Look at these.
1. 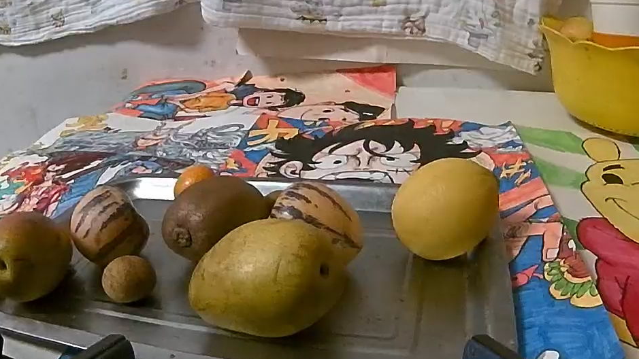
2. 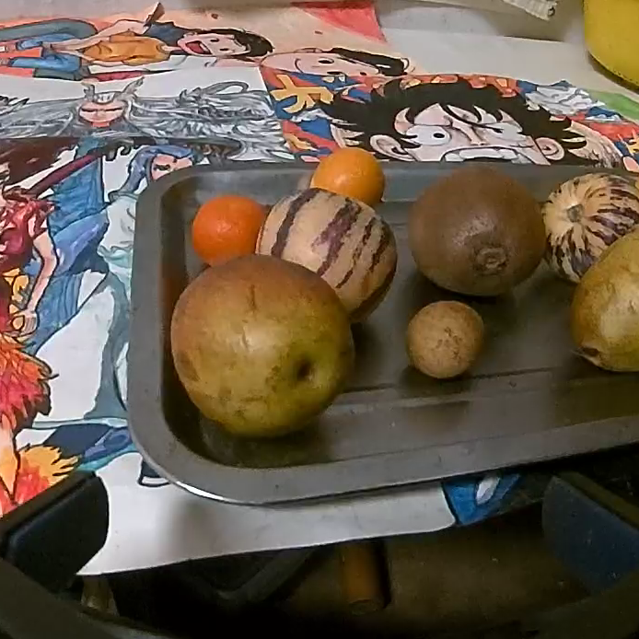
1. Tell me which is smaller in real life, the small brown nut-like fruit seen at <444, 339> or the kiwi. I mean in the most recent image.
The small brown nut-like fruit
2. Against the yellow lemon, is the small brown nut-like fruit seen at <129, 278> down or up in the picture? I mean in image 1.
Down
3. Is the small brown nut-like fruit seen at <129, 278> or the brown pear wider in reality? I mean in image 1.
The brown pear
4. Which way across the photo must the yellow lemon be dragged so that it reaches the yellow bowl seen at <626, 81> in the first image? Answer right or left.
Right
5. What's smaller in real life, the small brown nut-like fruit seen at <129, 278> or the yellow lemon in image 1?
The small brown nut-like fruit
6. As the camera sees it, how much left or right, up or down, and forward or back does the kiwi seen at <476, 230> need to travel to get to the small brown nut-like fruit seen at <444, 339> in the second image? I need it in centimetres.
Left: 1.8 centimetres, down: 4.0 centimetres and back: 2.8 centimetres
